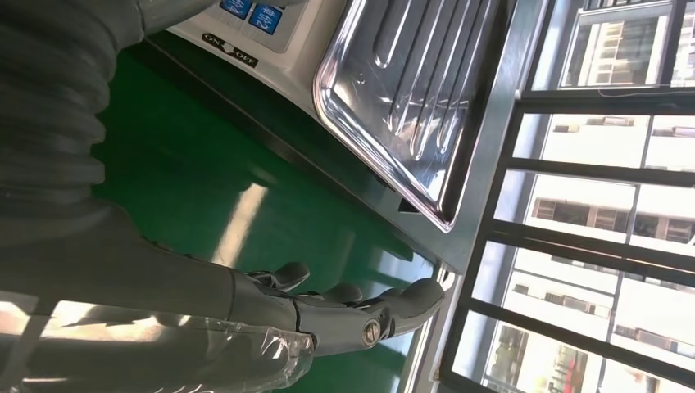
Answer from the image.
the spot at pixel (223, 42) camera depth (cm) = 15.2
the spot at pixel (489, 78) camera depth (cm) = 33.4
dist the spot at pixel (223, 42) to the spot at pixel (489, 78) (cm) = 26.8
